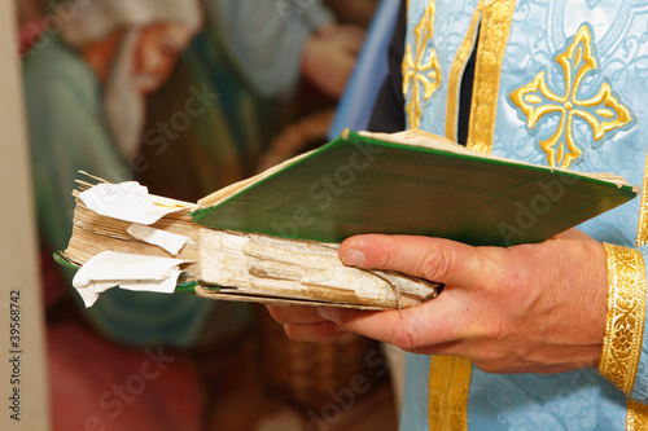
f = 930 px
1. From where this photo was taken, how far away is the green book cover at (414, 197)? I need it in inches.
Around 21.2 in
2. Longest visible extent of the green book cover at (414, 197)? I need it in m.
Around 0.255 m
